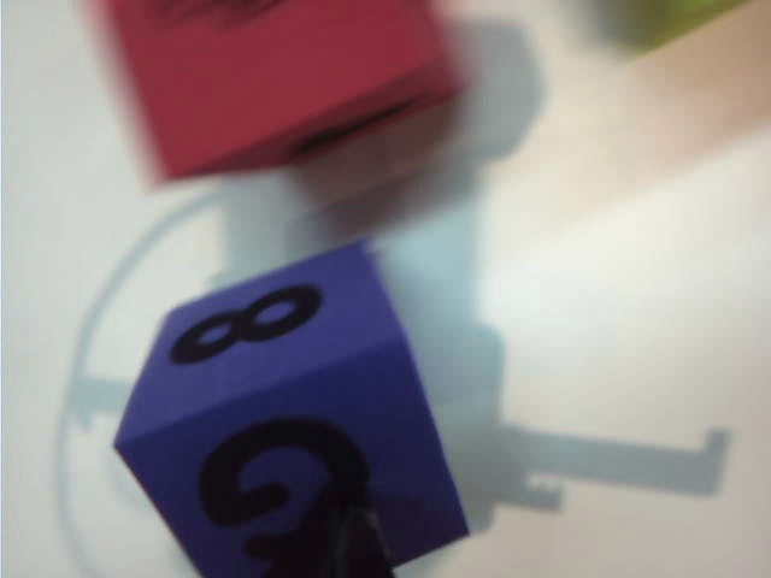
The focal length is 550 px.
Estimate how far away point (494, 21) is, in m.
0.117
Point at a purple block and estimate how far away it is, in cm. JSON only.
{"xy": [277, 394], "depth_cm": 8.5}
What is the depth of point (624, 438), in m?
0.137
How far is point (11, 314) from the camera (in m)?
0.172
